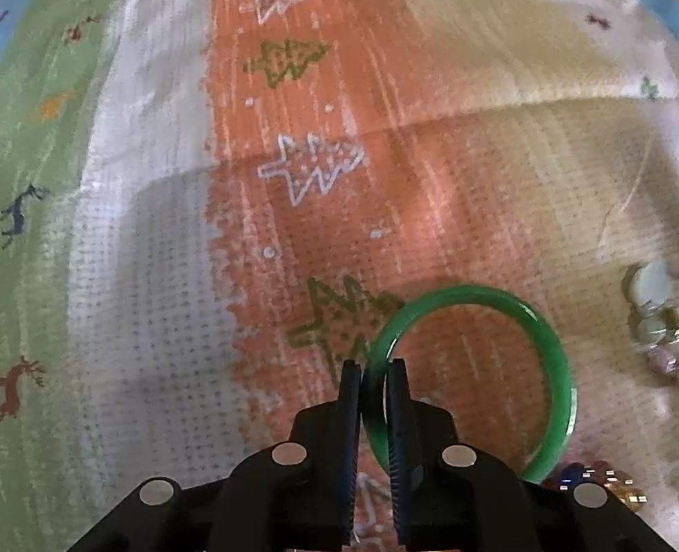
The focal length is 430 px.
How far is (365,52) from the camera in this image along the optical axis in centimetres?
18.6

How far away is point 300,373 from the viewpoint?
0.133m

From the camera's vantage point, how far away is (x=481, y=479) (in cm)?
6.8

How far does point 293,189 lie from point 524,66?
13.1cm

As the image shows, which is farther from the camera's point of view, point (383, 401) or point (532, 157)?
point (532, 157)

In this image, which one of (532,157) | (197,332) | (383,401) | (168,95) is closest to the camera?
(383,401)

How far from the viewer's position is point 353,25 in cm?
19.5

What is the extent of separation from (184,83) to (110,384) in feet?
0.472

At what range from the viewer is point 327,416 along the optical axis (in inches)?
3.66

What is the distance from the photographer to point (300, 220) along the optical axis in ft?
0.503

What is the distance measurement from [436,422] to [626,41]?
25.2 cm

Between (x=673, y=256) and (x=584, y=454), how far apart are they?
0.093 m

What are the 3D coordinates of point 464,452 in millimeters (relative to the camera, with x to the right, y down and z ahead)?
(24, 35, 75)

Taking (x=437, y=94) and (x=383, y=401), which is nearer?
(x=383, y=401)

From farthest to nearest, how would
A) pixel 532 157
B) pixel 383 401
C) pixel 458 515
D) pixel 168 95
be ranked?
pixel 168 95 > pixel 532 157 > pixel 383 401 > pixel 458 515

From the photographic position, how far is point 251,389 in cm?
13.1

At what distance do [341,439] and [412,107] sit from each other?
0.464 feet

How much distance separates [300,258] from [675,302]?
150 mm

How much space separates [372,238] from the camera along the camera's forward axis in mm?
150

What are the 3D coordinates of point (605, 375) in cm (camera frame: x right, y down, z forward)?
(9.3, 3.6, 12.6)

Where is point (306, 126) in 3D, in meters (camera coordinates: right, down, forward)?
(-0.015, -0.063, 0.171)

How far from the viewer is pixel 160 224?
155 mm
